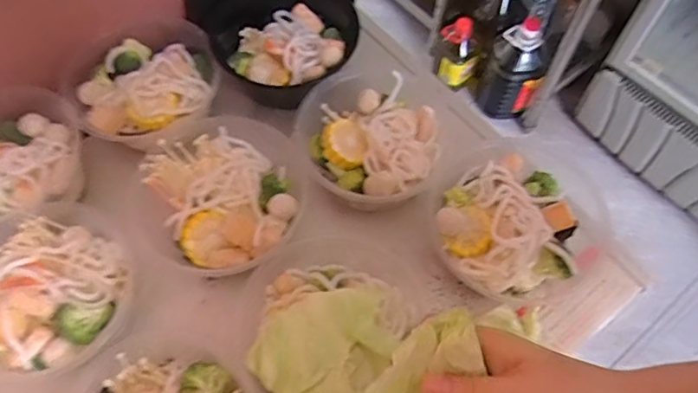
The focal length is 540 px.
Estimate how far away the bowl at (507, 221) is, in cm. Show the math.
Edges: (431, 221), (608, 221)
Real size ≈ 17.6 cm
Size in pixels = 608 - 431 = 177 px
Distance from the camera = focal length · real size / size in pixels = 540 · 17.6 / 177 = 53.7 cm
